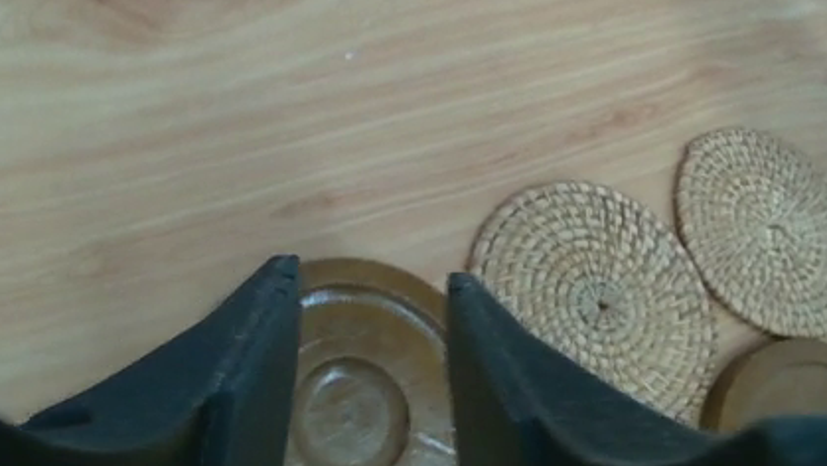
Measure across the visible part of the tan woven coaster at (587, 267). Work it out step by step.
Actual span: about 10.4 cm
Edges: (497, 212), (715, 351)
Span in the image = sqrt((715 - 497)^2 + (351 - 212)^2) = 259 px
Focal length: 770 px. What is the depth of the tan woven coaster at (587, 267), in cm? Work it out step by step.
Depth = focal length * actual span / span in the image = 770 * 10.4 / 259 = 30.9 cm
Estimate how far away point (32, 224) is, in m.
0.256
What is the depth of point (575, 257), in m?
0.305
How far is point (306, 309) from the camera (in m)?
0.264
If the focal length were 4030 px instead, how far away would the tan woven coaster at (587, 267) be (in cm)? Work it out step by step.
Depth = focal length * actual span / span in the image = 4030 * 10.4 / 259 = 161.8 cm
